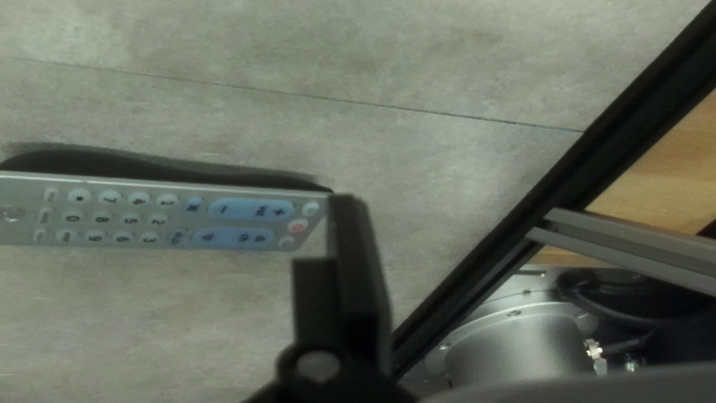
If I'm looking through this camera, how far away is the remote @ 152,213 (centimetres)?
31.9cm.

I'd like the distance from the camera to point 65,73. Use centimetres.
27.8cm.

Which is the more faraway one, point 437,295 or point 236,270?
Point 437,295.

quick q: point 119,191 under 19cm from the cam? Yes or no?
No.

